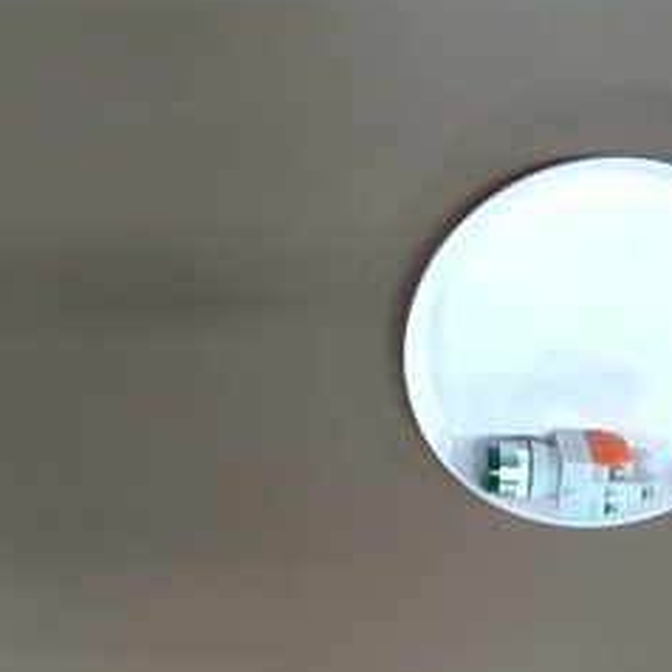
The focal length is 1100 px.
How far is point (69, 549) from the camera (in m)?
0.574
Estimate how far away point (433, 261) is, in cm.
49.4
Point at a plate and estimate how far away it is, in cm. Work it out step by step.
Location: (614, 295)
Endpoints: (602, 159), (602, 523)
Size in pixels = 523 - 159 = 364 px
Real size: about 17.2 cm
Distance from the camera = focal length * real size / size in pixels = 1100 * 17.2 / 364 = 52.0 cm
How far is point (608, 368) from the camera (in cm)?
53.2
